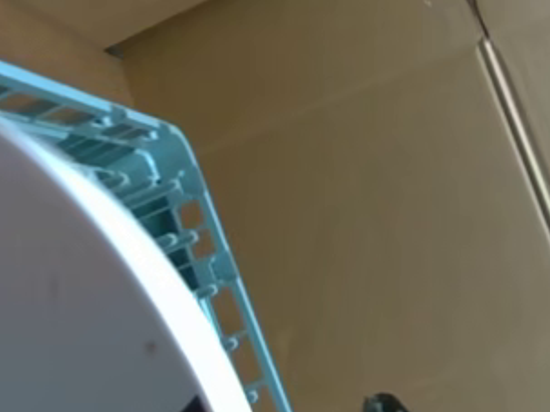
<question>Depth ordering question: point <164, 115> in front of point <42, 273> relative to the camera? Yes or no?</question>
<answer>No</answer>
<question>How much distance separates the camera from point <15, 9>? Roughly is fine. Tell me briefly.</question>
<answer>Roughly 62 cm.</answer>
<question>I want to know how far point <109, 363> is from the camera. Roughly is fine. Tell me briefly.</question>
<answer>About 12 cm from the camera.</answer>
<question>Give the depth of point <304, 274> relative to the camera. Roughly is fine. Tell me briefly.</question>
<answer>75 cm or so.</answer>
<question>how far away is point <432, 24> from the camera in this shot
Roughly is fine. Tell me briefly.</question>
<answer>Around 73 cm.</answer>
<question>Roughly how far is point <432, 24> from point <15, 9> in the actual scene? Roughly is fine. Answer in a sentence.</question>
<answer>The distance is about 48 cm.</answer>
